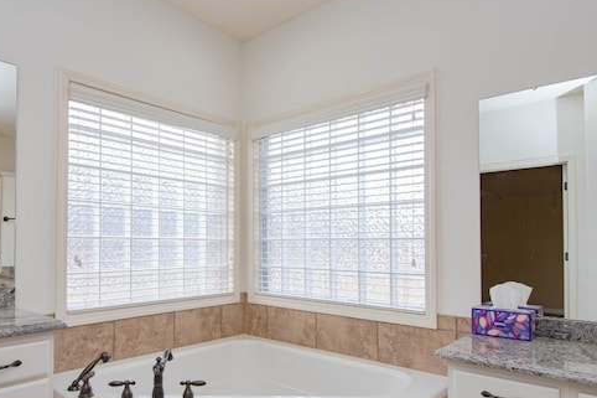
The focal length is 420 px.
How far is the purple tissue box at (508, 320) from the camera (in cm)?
193.5
